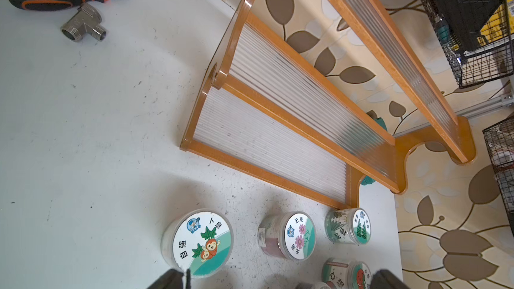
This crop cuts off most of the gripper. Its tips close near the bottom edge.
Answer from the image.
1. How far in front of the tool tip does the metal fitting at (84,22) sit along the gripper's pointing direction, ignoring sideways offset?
I'd say 29.0 cm.
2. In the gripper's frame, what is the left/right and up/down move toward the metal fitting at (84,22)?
You'd move 28.9 cm left and 13.6 cm up.
